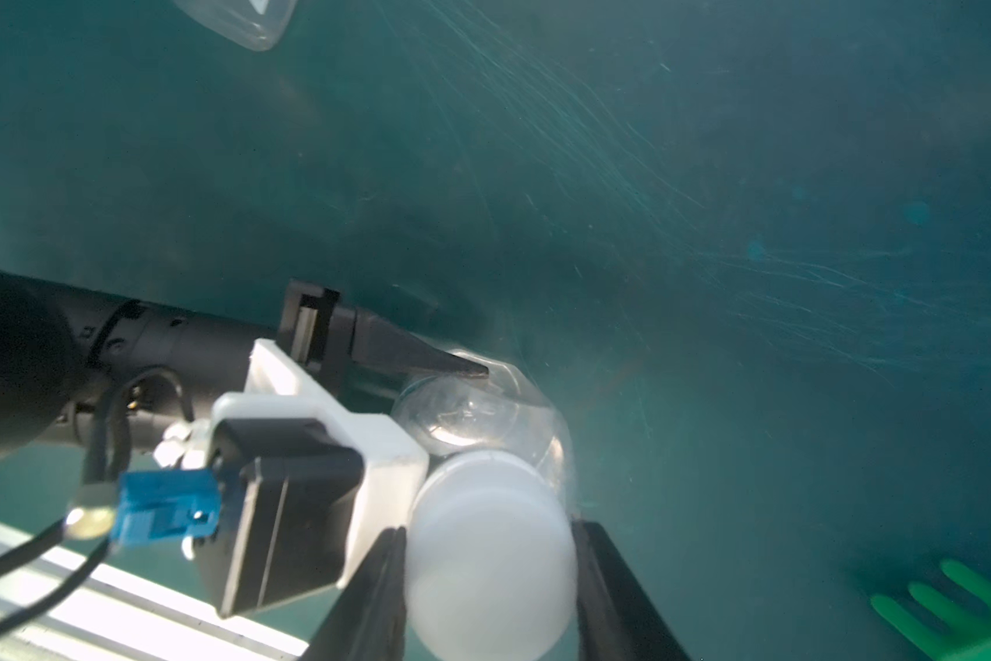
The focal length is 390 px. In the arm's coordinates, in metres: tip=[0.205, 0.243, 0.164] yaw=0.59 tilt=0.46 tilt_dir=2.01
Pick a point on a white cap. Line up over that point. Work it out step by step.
White cap: at (488, 563)
Spot straight below the gripper: (478, 552)
Gap right in the image ≈ 0.001 m
Gap up in the image ≈ 0.003 m
Image right, in the arm's axes = (cos(yaw), sin(yaw)) = (cos(0.59), sin(0.59)) = (0.831, 0.556)
Image up, in the arm's axes = (-sin(yaw), cos(yaw)) = (-0.556, 0.831)
Move = gap right * image right + gap up * image up = 0.001 * (0.831, 0.556) + 0.003 * (-0.556, 0.831) = (-0.001, 0.003) m
New position = tip + move = (0.205, 0.243) + (-0.001, 0.003) = (0.204, 0.246) m
Distance to move = sqrt((-0.001)^2 + 0.003^2) = 0.003 m
Lined up to begin with (within 0.02 m)? 0.003 < 0.02, so yes
